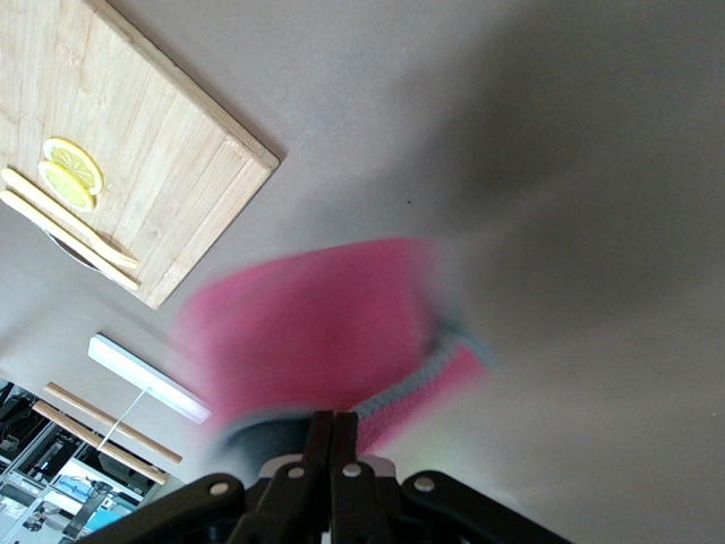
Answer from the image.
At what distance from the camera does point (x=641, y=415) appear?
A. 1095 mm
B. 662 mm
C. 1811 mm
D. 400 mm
D
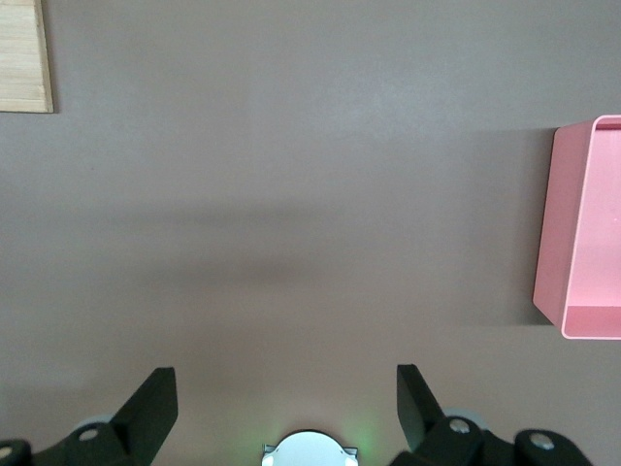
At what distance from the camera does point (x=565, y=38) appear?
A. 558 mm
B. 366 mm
A
